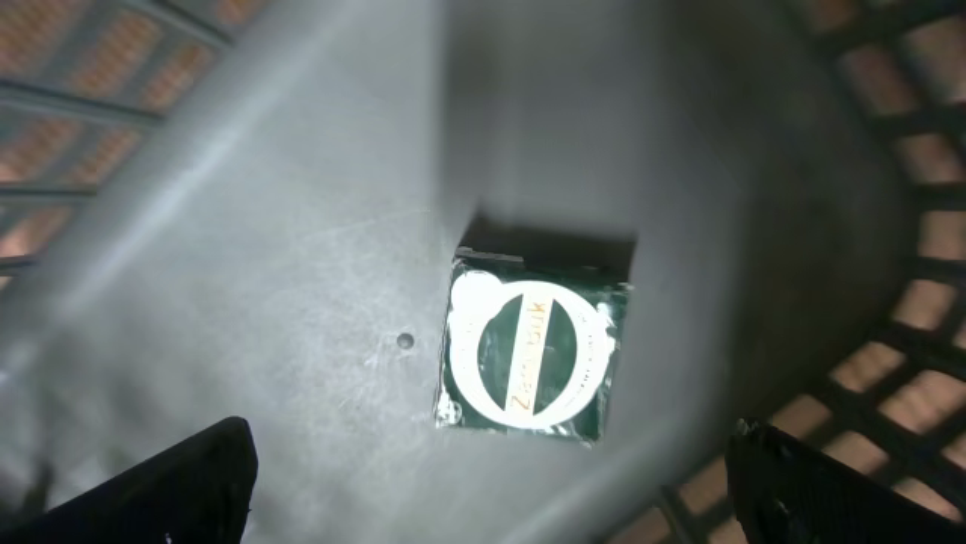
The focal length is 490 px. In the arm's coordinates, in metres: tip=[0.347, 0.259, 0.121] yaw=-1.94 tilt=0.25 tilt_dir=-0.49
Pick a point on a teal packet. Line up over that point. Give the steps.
Teal packet: pixel (535, 318)
Spot straight below the gripper: (477, 325)
Offset right in the image ~ 0.019 m
Offset up in the image ~ 0.003 m
Image right, in the arm's axes = (cos(yaw), sin(yaw)) = (cos(-1.94), sin(-1.94)) = (-0.361, -0.933)
Image up, in the arm's axes = (-sin(yaw), cos(yaw)) = (0.933, -0.361)
Move = offset right * image right + offset up * image up = 0.019 * (-0.361, -0.933) + 0.003 * (0.933, -0.361) = (-0.004, -0.019) m
Goal = tip + move = (0.347, 0.259) + (-0.004, -0.019) = (0.343, 0.240) m
Length of the move = sqrt((-0.004)**2 + (-0.019)**2) = 0.019 m
Already lined up (within 0.02 m)? 0.019 < 0.02, so yes
